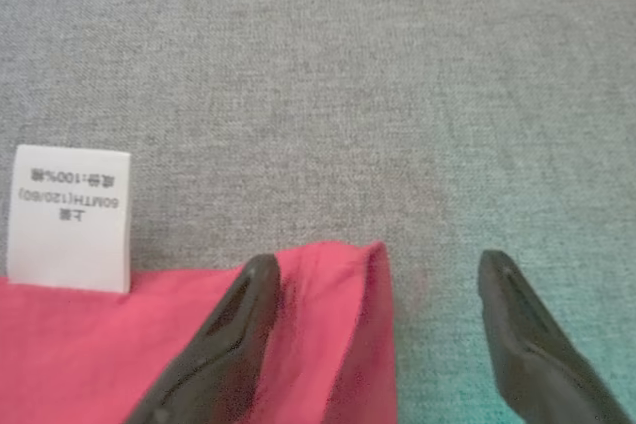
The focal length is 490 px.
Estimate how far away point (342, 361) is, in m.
0.094
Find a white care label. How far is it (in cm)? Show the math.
Location: (70, 187)
Opposite edges: (66, 287), (76, 149)
Span in pixels = √((76 − 66)² + (287 − 149)²) = 138 px
True span ≈ 3.2 cm
Distance from the camera = focal length × true span / span in pixels = 490 × 3.2 / 138 = 11.4 cm
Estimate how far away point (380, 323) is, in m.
0.108
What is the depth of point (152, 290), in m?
0.113
